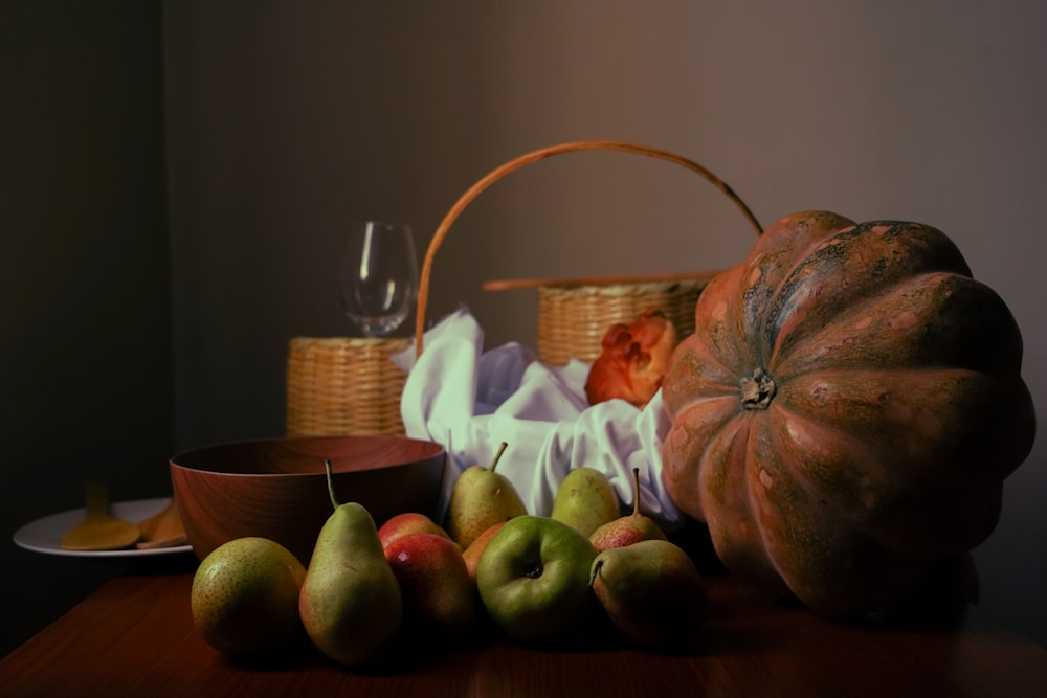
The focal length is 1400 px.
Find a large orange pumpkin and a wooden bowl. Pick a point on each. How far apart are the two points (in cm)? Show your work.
Large orange pumpkin: at (845, 409), depth ~ 93.5 cm
Wooden bowl: at (298, 487), depth ~ 101.7 cm
Difference across the image ~ 38.2 cm
Depth difference = 101.7 - 93.5 = 8.2 cm
Total distance = sqrt(difference across the image**2 + depth difference**2) = sqrt(38.2**2 + 8.2**2) = 39.1 cm
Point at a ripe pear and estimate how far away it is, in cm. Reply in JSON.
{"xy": [351, 587], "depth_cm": 89.8}
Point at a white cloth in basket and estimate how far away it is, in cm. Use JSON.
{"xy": [529, 420], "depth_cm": 124.7}
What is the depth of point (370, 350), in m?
1.471
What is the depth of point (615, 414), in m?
1.190
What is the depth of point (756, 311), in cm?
101.9
